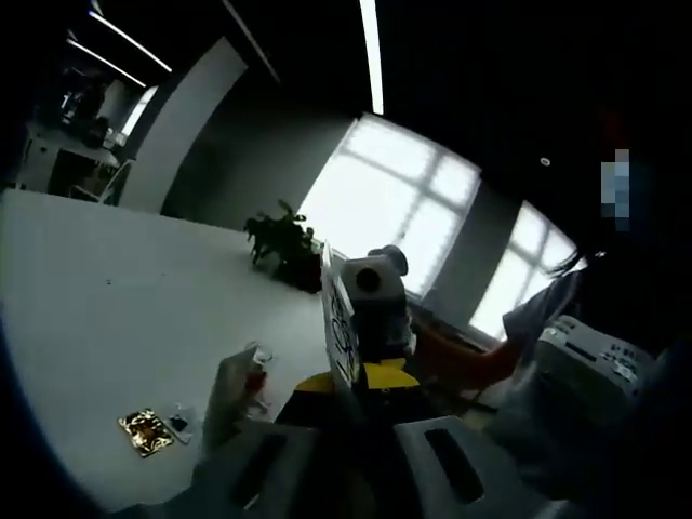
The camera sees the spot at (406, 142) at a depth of 2.489 meters.
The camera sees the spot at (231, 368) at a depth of 0.177 meters.
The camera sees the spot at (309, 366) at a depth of 0.542 meters.
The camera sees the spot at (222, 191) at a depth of 2.652 meters.
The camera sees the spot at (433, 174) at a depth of 2.458 meters.
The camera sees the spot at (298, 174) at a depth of 2.594 meters.
